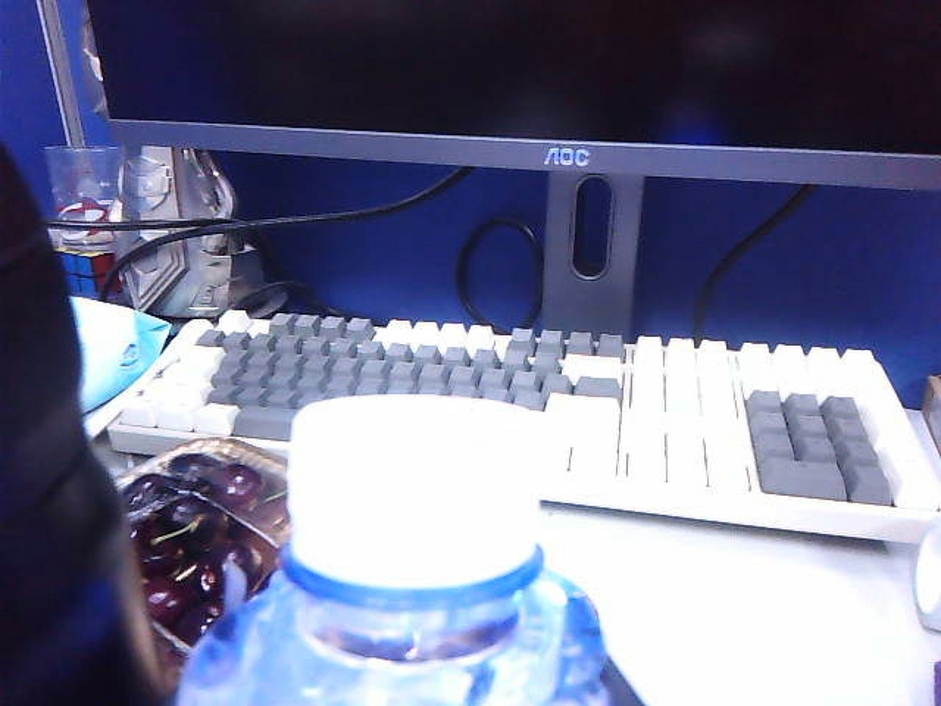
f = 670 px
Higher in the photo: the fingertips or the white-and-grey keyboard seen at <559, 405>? In the photo, the white-and-grey keyboard seen at <559, 405> appears higher than the fingertips.
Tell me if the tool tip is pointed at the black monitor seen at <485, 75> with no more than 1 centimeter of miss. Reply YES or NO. NO
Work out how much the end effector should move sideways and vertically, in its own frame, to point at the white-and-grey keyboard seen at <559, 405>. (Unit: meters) The gripper should go 0.05 meters right and 0.14 meters down.
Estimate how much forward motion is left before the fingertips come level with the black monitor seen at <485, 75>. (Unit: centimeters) Close to 31 centimeters.
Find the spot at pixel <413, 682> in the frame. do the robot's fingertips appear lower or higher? The robot's fingertips are higher in the frame.
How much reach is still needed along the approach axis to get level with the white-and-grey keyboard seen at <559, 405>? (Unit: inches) It's 10 inches.
